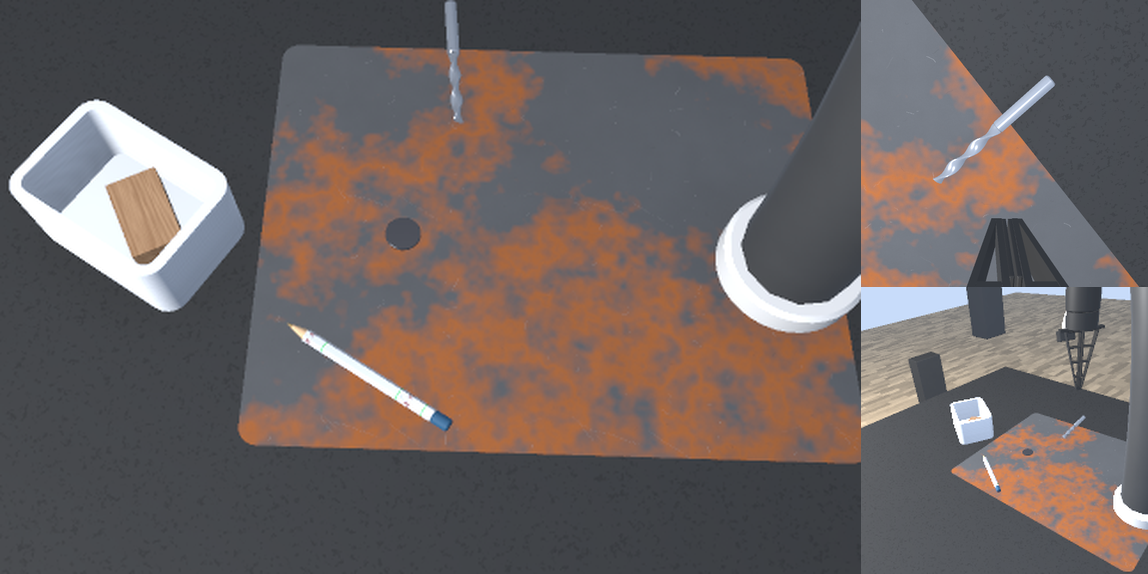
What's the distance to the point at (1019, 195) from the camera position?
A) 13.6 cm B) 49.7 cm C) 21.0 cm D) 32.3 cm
C
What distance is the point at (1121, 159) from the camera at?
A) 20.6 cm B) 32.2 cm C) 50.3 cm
A
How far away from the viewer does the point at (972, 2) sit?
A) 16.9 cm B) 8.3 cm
A
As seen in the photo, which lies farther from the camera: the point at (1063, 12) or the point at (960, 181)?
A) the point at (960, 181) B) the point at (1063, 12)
A
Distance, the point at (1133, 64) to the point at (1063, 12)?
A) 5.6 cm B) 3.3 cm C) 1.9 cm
A
